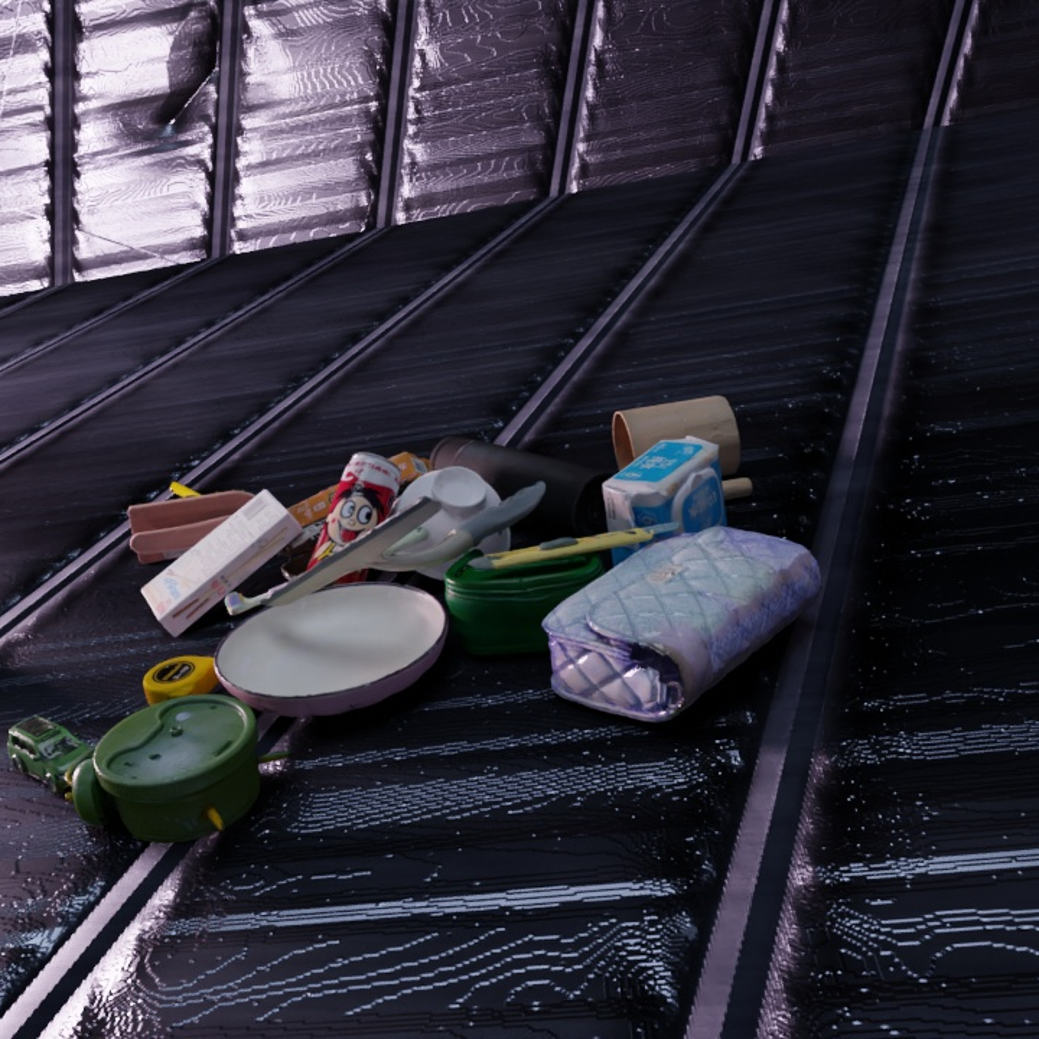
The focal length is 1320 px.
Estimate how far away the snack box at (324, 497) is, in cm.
129.9
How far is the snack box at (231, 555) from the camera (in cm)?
124.7
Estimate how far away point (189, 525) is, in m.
1.348
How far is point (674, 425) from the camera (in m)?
1.238
